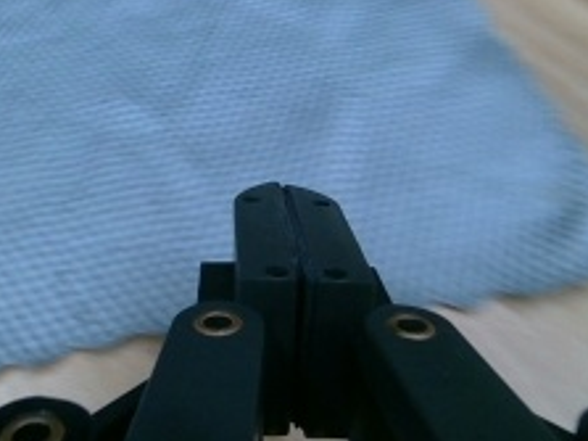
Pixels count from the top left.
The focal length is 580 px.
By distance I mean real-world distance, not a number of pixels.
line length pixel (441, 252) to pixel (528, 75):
7cm
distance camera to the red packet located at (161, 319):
not found
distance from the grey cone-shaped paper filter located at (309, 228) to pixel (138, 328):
not in view
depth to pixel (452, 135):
17cm
